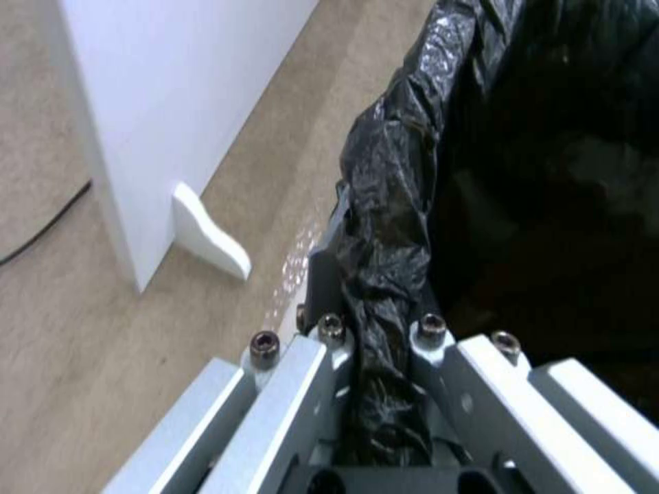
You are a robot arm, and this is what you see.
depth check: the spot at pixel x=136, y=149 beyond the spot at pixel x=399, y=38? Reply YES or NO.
NO
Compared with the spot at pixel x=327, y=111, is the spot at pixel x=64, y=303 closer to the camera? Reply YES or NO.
YES
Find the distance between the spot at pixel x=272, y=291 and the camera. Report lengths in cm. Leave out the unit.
62.3
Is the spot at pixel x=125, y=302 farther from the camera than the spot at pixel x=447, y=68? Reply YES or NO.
YES
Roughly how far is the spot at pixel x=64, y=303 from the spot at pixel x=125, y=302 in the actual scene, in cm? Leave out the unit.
8.7
